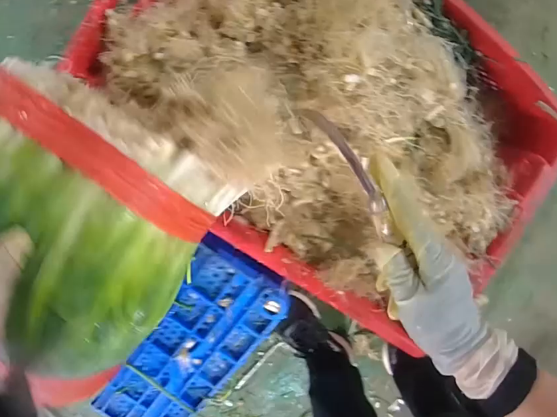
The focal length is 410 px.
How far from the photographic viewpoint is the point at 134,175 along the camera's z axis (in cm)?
27.1

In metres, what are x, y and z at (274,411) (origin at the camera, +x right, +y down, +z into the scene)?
(-0.001, 0.480, 0.889)

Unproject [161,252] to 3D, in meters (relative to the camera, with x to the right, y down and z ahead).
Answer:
(-0.090, 0.033, 0.305)

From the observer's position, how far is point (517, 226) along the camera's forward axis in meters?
0.493

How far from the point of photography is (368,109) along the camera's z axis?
0.429 m

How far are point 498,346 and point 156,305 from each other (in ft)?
0.961

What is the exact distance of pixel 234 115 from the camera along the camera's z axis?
0.938 feet

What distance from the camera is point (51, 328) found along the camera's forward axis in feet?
0.817

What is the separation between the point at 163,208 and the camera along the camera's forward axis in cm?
29.1

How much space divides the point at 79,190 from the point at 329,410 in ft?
1.761

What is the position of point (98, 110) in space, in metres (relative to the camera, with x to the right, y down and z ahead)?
(-0.136, -0.082, 0.291)

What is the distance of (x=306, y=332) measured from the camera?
0.786 m

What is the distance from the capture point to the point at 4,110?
254 mm

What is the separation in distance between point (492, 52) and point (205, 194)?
1.419 feet

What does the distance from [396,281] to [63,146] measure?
0.260m

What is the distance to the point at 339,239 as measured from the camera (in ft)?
1.787

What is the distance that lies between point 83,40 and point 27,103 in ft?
0.800
